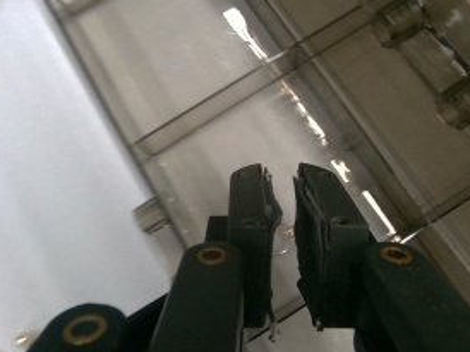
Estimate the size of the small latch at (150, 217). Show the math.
Physical size ≈ 1.0 cm
Opposite edges: (142, 203), (158, 231)
Size in pixels = √((158 − 142)² + (231 − 203)²) = 32 px
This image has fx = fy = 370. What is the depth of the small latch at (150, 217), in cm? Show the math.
Distance from the camera = focal length × physical size / size in pixels = 370 × 1.0 / 32 = 11.6 cm
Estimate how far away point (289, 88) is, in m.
0.145
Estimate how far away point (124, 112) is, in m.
0.146
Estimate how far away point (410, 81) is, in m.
0.142
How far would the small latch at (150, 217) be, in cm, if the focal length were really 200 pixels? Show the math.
Distance from the camera = focal length × physical size / size in pixels = 200 × 1.0 / 32 = 6.2 cm
